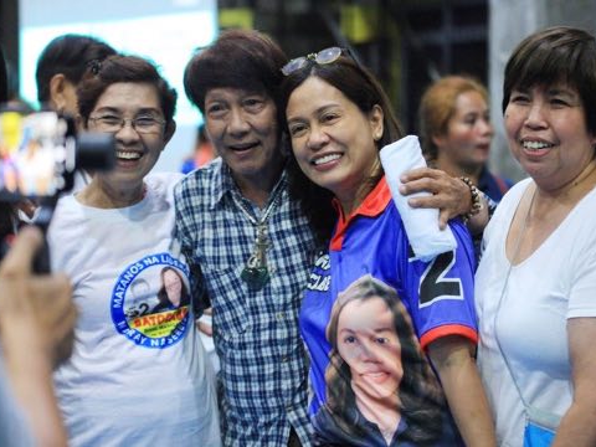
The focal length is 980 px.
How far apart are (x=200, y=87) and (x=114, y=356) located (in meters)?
0.78

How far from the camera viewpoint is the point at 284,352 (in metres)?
2.60

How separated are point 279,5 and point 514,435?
818cm

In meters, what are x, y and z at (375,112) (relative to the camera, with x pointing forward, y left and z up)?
(2.56, -0.20, 0.29)

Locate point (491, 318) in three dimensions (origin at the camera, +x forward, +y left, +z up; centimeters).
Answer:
(222, -44, -21)

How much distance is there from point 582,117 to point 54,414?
4.70 ft

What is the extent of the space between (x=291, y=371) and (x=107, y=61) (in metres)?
1.04

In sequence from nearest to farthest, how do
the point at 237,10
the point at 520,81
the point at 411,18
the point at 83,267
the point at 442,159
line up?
1. the point at 520,81
2. the point at 83,267
3. the point at 442,159
4. the point at 237,10
5. the point at 411,18

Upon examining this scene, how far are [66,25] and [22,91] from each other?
1014 mm

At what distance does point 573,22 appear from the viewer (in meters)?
4.62

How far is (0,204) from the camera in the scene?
246 cm

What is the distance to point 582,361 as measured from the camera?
200cm

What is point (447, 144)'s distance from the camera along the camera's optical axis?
15.7 feet

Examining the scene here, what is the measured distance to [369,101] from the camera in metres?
2.55

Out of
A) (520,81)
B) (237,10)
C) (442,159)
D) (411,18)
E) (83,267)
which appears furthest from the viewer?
(411,18)

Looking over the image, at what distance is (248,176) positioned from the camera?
8.99ft

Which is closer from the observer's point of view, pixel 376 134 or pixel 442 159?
pixel 376 134

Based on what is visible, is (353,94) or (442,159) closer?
(353,94)

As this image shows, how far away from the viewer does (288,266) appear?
2631 mm

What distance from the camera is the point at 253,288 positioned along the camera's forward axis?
264cm

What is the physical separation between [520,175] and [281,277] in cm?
257

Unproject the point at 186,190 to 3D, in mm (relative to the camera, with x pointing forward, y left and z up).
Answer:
(2808, 317, 94)

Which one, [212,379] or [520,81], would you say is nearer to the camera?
[520,81]
